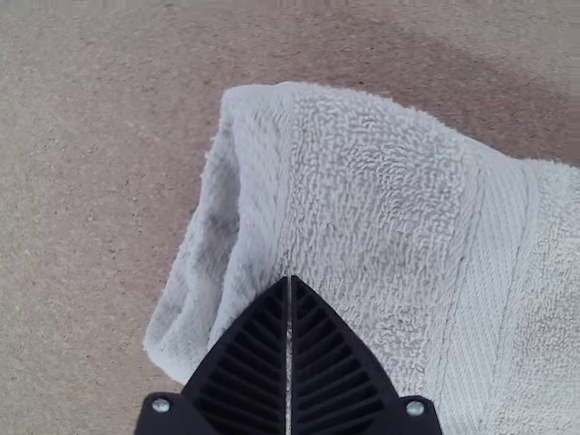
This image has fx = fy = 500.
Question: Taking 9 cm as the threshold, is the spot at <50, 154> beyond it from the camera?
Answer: Yes.

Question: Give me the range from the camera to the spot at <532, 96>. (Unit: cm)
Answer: 17.0 cm.

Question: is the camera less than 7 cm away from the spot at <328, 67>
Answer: No.

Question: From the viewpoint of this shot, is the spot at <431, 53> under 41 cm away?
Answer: Yes.

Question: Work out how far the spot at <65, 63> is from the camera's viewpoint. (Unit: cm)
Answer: 17.2 cm.

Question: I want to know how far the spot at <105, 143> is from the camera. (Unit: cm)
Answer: 17.1 cm.

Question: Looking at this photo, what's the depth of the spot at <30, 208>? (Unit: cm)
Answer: 17.0 cm.

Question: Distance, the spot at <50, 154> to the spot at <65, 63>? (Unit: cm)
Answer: 3.8 cm.

